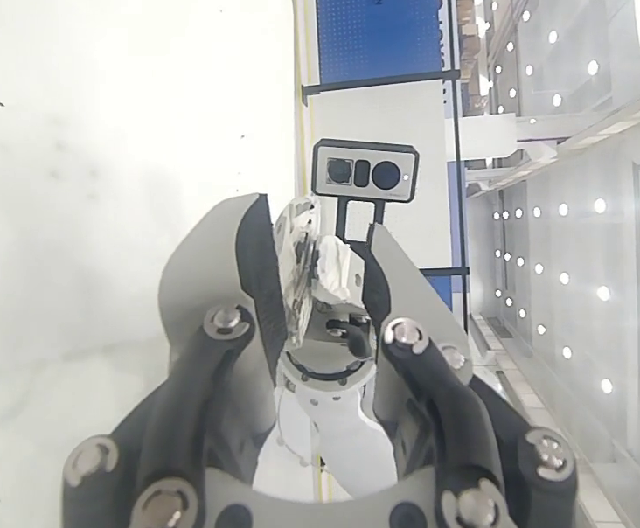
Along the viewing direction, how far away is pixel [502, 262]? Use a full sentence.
From the viewpoint of this photo, pixel [502, 262] is 21.8 feet away.
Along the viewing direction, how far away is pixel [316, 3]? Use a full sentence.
From the viewpoint of this photo, pixel [316, 3] is 9.5 feet away.
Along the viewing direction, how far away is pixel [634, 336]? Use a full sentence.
From the viewpoint of this photo, pixel [634, 336] is 15.0 feet away.
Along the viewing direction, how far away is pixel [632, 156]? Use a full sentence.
From the viewpoint of this photo, pixel [632, 156] is 14.7 feet away.
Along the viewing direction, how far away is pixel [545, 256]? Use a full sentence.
From the viewpoint of this photo, pixel [545, 256] is 20.0 feet away.
